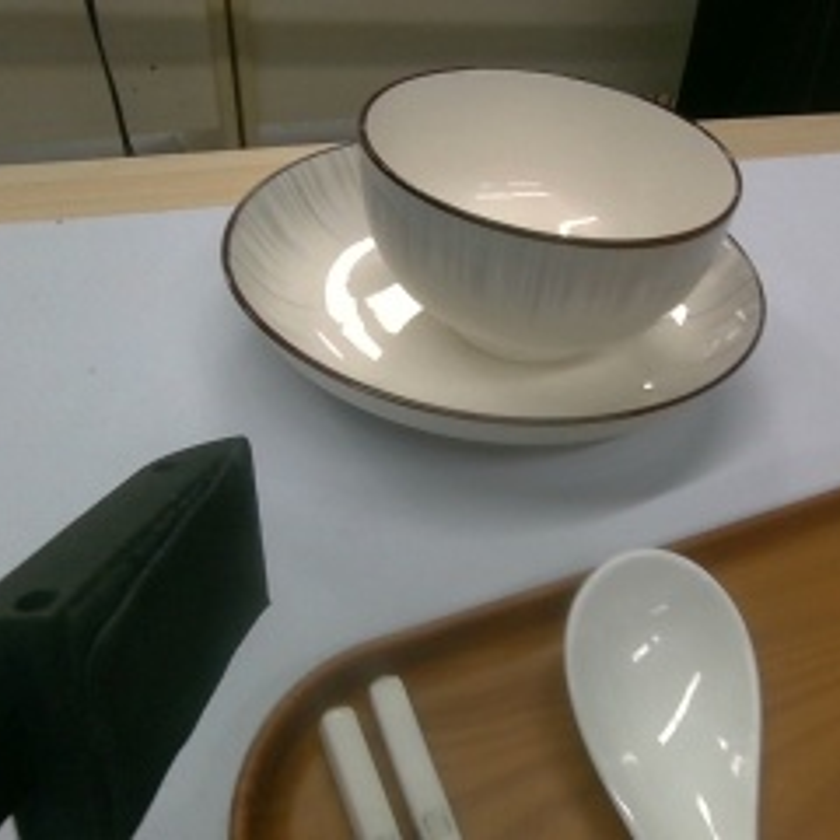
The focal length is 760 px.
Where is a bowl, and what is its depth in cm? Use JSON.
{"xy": [551, 194], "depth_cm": 27.1}
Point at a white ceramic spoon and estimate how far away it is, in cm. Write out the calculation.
Position in the image: (659, 656)
Opposite edges: (572, 694), (757, 694)
Apparent span = 757 - 572 = 185 px
Actual span ≈ 4.1 cm
Depth = focal length × actual span / apparent span = 760 × 4.1 / 185 = 16.8 cm
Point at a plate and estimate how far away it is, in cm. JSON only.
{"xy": [320, 292], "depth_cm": 26.6}
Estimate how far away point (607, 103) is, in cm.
26.5
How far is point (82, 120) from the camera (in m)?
1.19
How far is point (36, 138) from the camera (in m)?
1.18
